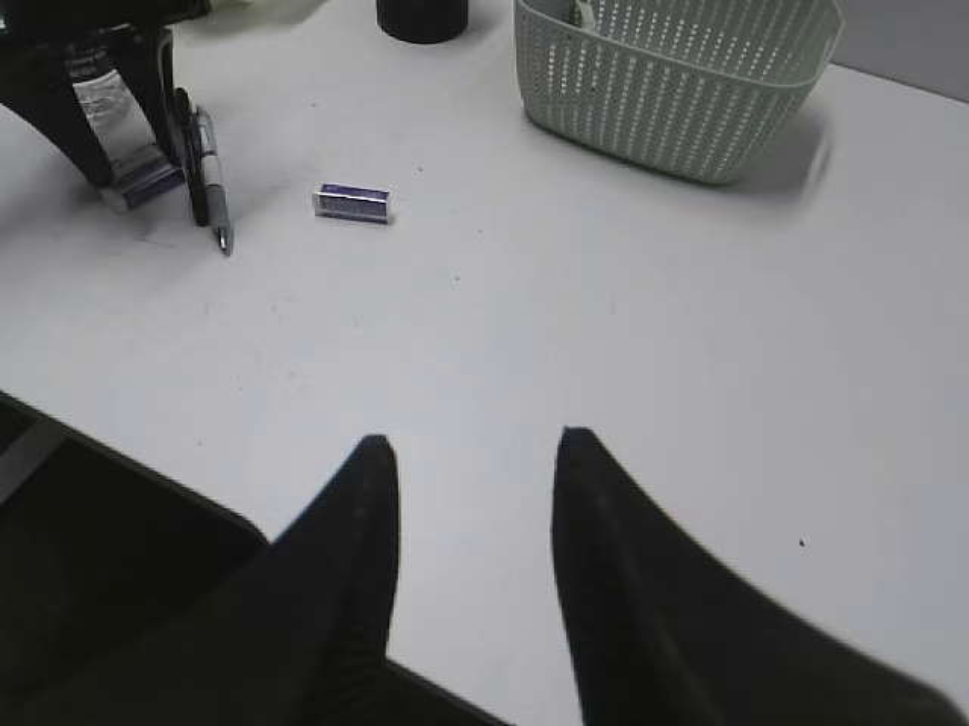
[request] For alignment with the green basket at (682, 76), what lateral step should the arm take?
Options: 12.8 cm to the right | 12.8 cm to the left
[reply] 12.8 cm to the right
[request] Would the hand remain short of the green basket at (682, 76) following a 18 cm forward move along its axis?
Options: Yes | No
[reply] Yes
